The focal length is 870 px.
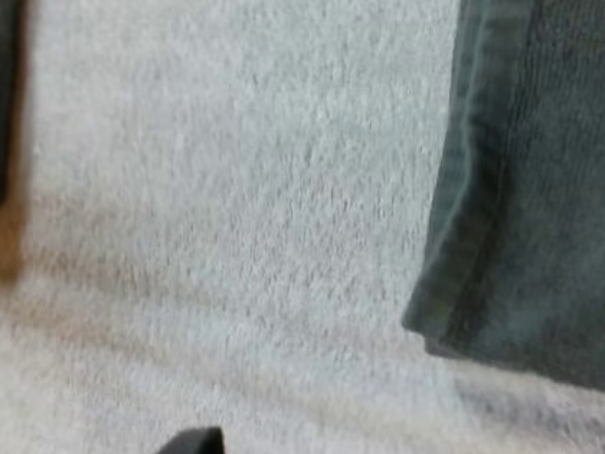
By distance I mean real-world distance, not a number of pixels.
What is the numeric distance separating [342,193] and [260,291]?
0.184 ft

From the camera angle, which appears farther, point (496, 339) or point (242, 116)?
point (242, 116)

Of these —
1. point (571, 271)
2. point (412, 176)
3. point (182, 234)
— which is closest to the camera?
point (571, 271)

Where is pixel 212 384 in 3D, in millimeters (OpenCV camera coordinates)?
(-38, 67, 376)

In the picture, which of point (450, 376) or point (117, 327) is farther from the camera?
point (117, 327)

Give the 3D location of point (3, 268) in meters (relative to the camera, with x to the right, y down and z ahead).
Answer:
(-0.154, 0.022, 0.470)

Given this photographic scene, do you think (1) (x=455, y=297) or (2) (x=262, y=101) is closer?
(1) (x=455, y=297)

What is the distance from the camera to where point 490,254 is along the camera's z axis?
27.2 centimetres

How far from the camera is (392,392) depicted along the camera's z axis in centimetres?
31.9

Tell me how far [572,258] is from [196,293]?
0.177m

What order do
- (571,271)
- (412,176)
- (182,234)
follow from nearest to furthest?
(571,271) < (412,176) < (182,234)

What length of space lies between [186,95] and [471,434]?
0.195 meters

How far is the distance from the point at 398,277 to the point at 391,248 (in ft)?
0.037

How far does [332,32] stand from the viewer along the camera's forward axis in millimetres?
347

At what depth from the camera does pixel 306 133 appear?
352 millimetres

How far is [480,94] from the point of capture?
0.279 metres

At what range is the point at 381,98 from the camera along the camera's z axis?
33.0cm

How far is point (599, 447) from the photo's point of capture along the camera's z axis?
271 mm

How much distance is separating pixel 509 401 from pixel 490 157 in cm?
8.4

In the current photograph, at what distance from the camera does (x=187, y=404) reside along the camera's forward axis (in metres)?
0.384

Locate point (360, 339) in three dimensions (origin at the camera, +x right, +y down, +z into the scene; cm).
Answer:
(2.2, 4.3, 33.0)

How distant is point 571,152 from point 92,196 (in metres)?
0.244

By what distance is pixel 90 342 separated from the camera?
1.397 feet
